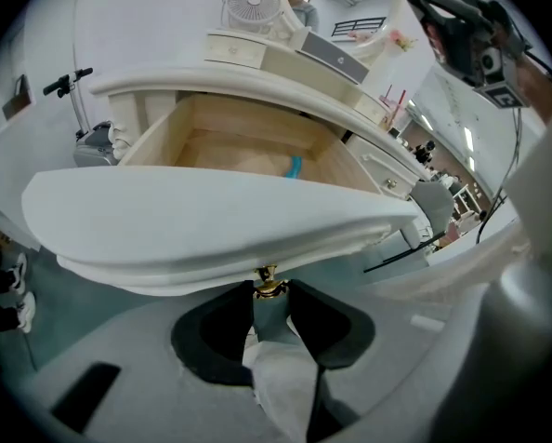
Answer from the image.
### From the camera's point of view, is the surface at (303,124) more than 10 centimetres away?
Yes

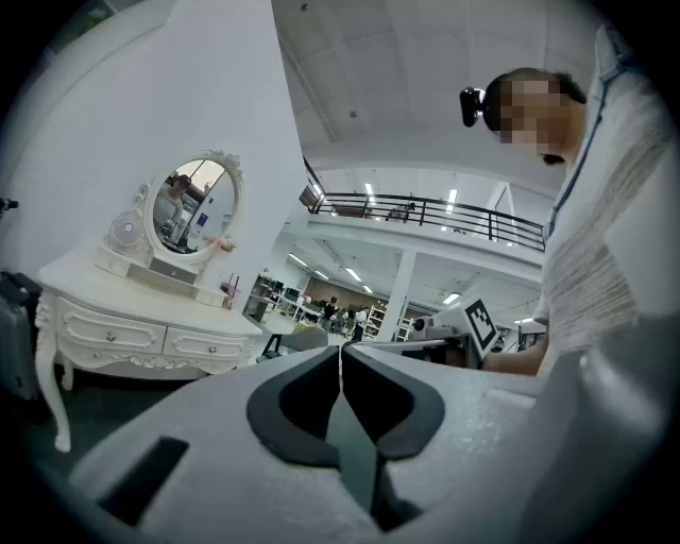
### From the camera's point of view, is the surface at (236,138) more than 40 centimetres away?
Yes

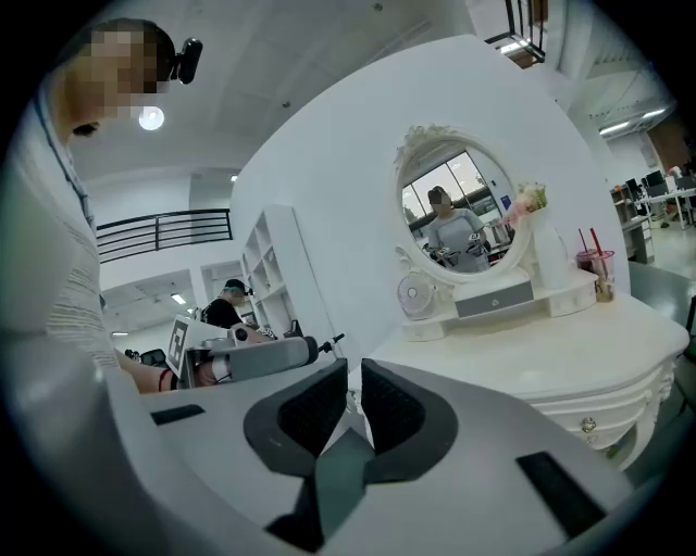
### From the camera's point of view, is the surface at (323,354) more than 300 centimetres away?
No

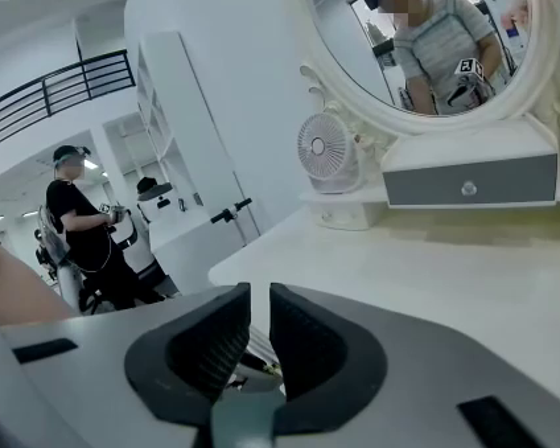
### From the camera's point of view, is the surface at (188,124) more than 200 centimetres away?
No

